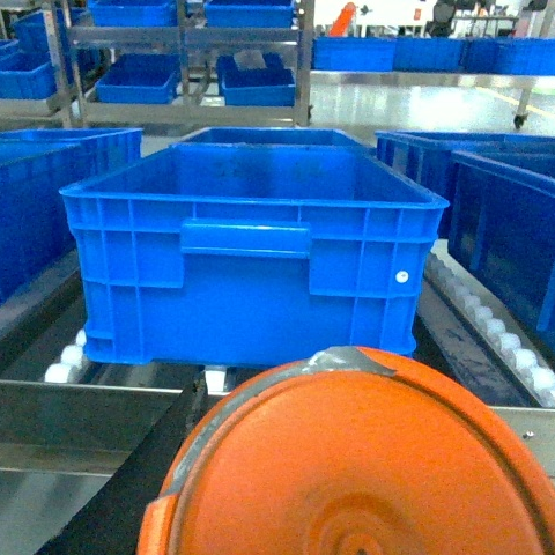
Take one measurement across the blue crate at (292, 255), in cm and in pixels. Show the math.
Physical size: about 29.4 cm
Edges: (79, 252), (424, 258)
Size in the image = sqrt((424 - 79)^2 + (258 - 252)^2) = 345 px
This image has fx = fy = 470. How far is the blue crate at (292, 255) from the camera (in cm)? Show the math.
Depth = focal length * physical size / size in the image = 470 * 29.4 / 345 = 40.1 cm
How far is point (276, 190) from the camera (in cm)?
77.6
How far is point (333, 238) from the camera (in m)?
0.37
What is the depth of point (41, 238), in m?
0.65
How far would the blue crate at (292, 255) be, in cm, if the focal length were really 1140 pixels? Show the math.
Depth = focal length * physical size / size in the image = 1140 * 29.4 / 345 = 97.1 cm
